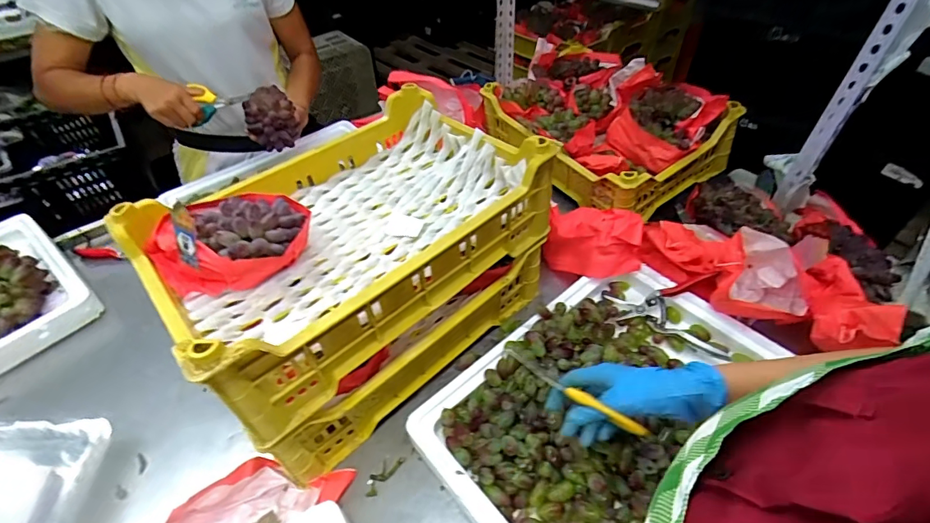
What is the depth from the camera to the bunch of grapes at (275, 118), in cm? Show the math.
Edge pixels: (271, 85), (271, 151)
Actual size across the line of sight: about 12.4 cm
Size in pixels = 151 - 85 = 66 px
Focal length: about 430 px
Depth = focal length * actual size / size in pixels = 430 * 12.4 / 66 = 80.8 cm
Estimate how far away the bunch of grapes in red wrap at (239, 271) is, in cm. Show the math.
Edge pixels: (145, 253), (310, 218)
Actual size across the line of sight: about 20.5 cm
Size in pixels = sqrt((310 - 145)^2 + (253 - 218)^2) = 169 px
Depth = focal length * actual size / size in pixels = 430 * 20.5 / 169 = 52.2 cm
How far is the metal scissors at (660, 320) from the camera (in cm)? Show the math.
Edge pixels: (601, 292), (731, 358)
Actual size across the line of sight: about 21.9 cm
Size in pixels = sqrt((731 - 601)^2 + (358 - 292)^2) = 146 px
Depth = focal length * actual size / size in pixels = 430 * 21.9 / 146 = 64.5 cm
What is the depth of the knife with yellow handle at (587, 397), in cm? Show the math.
Edge pixels: (506, 353), (649, 435)
Actual size across the line of sight: about 17.2 cm
Size in pixels = sqrt((649 - 506)^2 + (435 - 353)^2) = 165 px
Depth = focal length * actual size / size in pixels = 430 * 17.2 / 165 = 44.8 cm
